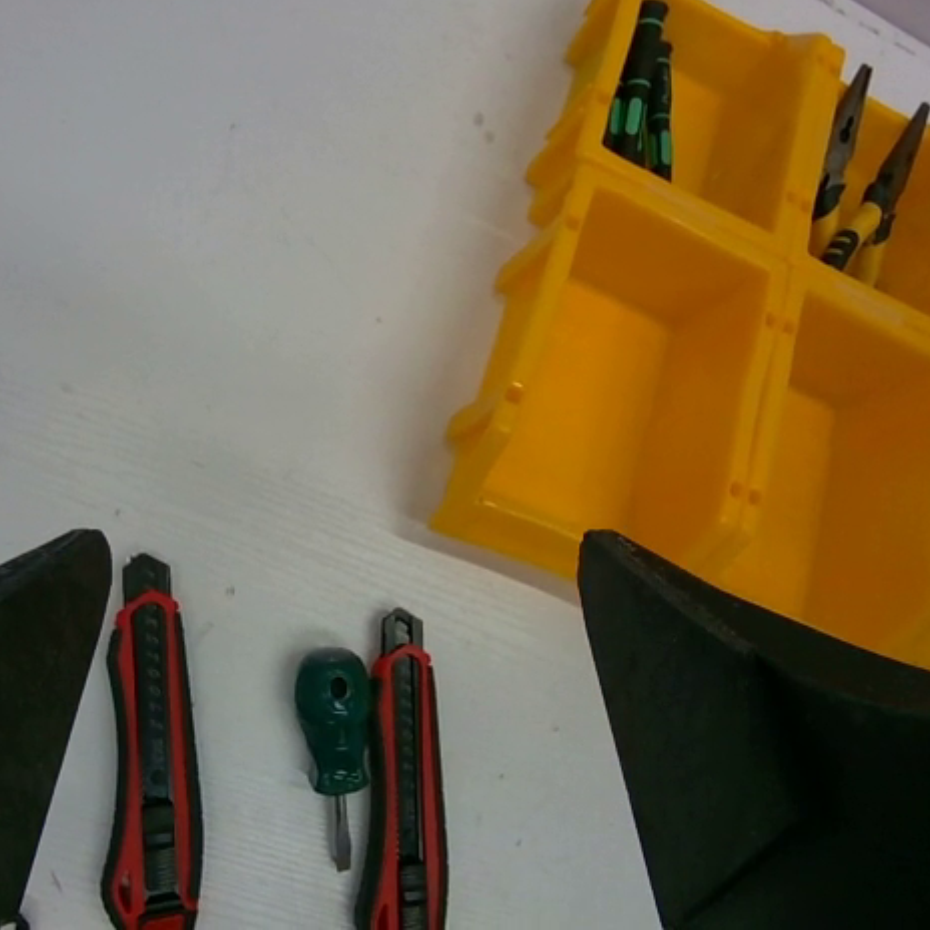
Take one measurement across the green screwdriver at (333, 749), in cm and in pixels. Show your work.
Real span ≈ 9.6 cm
Edges: (333, 648), (333, 860)
Span in pixels = 860 − 648 = 212 px
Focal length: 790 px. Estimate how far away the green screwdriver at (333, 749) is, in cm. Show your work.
Distance from the camera = focal length × real span ÷ span in pixels = 790 × 9.6 ÷ 212 = 35.8 cm
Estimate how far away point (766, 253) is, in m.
0.374
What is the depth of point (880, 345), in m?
0.397
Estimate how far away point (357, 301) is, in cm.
39.6
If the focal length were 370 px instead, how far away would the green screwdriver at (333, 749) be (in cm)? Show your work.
Distance from the camera = focal length × real span ÷ span in pixels = 370 × 9.6 ÷ 212 = 16.8 cm
